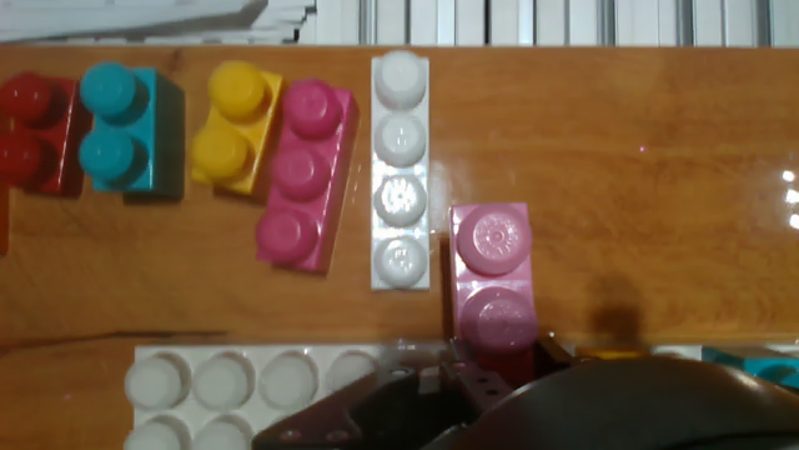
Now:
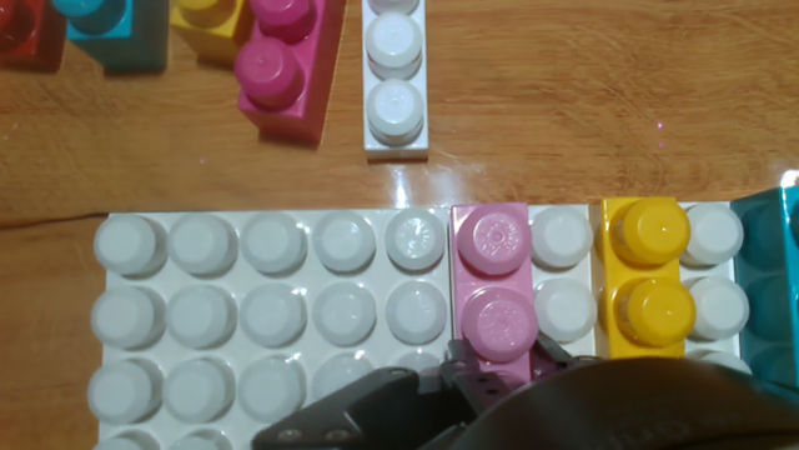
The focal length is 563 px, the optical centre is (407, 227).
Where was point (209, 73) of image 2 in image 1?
[225, 203]
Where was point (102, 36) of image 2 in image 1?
[127, 185]
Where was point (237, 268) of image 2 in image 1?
[254, 398]
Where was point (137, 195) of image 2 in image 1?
[158, 317]
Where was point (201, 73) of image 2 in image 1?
[218, 203]
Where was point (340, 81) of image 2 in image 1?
[348, 212]
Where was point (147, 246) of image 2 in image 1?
[173, 387]
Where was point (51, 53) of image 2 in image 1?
[74, 181]
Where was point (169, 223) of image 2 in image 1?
[192, 360]
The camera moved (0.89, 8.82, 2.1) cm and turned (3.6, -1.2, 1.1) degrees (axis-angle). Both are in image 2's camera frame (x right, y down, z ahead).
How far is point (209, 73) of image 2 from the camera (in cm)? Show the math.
Match in image 1: (225, 203)
Lens distortion: small
Without the rotation = (225, 203) rotated by (-3.6, 1.2, -1.1) degrees = (238, 242)
Parallax in y = 242 - 73 = 169 px
Pixels from centre = 242 - 227 = 15 px
Depth = (focal length · move down - pixels from centre · move ahead) / parallax = (563 · 8.82 - 15 · 2.1) / 169 = (4965.66 - 31.5) / 169 = 4934.16 / 169 = 29.2 cm
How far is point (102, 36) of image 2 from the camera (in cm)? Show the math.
Match in image 1: (127, 185)
Lens distortion: small
Without the rotation = (127, 185) rotated by (-3.6, 1.2, -1.1) degrees = (142, 226)
Parallax in y = 226 - 36 = 190 px
Pixels from centre = 226 - 227 = -1 px
Depth = (focal length · move down - pixels from centre · move ahead) / parallax = (563 · 8.82 - (-1) · 2.1) / 190 = (4965.66 - (-2.1)) / 190 = 4967.76 / 190 = 26.1 cm
